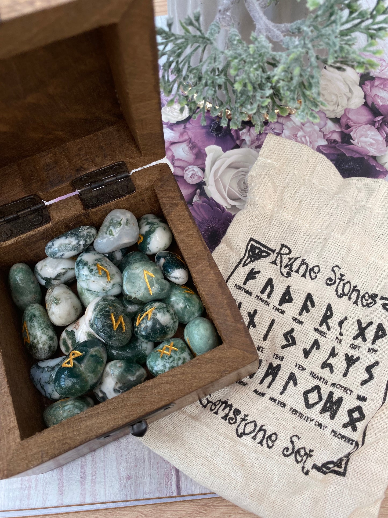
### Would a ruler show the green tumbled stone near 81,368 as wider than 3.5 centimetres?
no

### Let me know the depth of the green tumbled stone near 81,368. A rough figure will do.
approx. 24 centimetres

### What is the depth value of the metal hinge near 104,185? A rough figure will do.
approx. 27 centimetres

